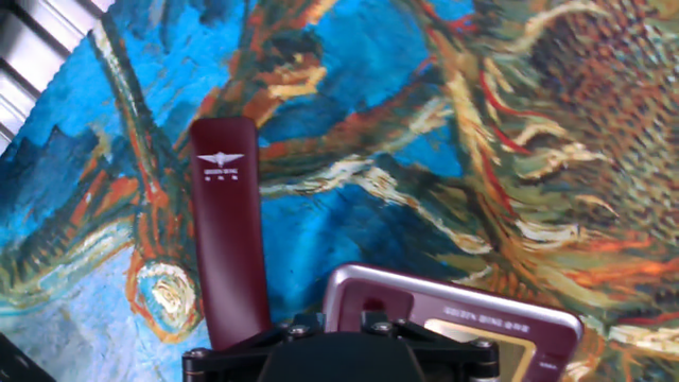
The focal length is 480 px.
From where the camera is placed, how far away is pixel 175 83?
362 mm

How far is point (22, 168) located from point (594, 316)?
17.99 inches

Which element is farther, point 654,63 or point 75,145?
point 75,145

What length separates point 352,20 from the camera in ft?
1.146

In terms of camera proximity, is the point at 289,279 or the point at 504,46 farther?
the point at 289,279

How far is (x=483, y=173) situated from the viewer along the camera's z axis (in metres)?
0.362

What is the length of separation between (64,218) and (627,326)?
451mm

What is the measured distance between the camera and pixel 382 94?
0.356 metres

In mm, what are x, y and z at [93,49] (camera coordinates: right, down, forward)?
(-186, -111, 358)

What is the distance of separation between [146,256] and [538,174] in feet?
1.016

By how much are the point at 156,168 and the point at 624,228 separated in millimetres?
360

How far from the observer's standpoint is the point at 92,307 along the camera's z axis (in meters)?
0.390

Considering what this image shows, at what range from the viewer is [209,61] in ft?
1.175

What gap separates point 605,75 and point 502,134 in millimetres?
82

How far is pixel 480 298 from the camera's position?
1.008 feet

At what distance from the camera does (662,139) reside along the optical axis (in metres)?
0.353

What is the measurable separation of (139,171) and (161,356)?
0.499 ft

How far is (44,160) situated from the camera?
0.372m

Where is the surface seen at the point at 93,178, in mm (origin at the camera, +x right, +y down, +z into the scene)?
(-195, -15, 375)

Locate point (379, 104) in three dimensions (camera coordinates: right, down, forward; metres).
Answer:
(0.027, -0.070, 0.357)
